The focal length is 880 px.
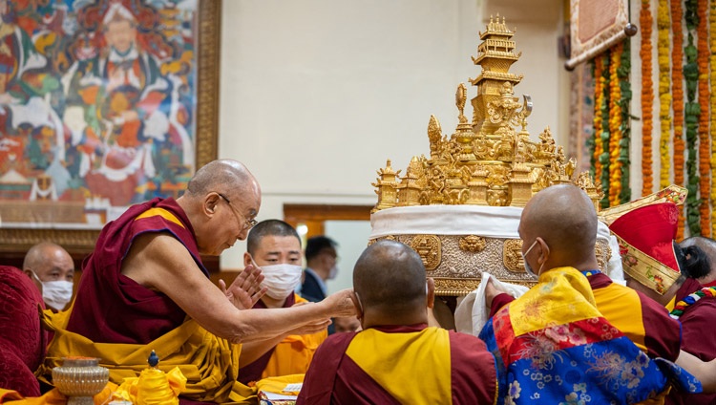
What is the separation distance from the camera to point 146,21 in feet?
29.2

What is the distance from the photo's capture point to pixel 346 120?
9062mm

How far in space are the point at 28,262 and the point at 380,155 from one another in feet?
12.9

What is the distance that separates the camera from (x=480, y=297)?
336 centimetres

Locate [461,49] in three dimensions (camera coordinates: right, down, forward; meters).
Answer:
(1.10, -1.63, 9.31)

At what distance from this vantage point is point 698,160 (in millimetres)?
6820

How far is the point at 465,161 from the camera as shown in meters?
4.06

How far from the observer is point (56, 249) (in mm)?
6289

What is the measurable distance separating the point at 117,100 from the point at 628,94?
4968mm

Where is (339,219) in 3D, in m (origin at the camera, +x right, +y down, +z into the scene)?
(-0.19, 0.17, 9.15)

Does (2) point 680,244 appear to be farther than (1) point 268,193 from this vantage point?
No

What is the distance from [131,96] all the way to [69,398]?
20.4 feet

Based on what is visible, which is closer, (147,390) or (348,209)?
(147,390)

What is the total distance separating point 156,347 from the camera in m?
3.39

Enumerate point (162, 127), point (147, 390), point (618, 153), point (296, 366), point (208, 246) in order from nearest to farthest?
point (147, 390) < point (208, 246) < point (296, 366) < point (618, 153) < point (162, 127)

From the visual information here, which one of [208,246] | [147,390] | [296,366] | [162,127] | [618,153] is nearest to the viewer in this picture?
[147,390]

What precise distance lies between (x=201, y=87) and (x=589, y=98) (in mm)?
4121

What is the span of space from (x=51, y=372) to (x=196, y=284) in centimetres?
70

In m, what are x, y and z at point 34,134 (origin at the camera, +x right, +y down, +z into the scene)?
(-3.21, -0.68, 8.71)

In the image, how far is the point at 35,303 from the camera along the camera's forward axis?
3617mm

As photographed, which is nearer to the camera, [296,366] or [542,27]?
[296,366]

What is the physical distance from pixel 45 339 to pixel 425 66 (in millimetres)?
6230

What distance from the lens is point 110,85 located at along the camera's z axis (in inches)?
347
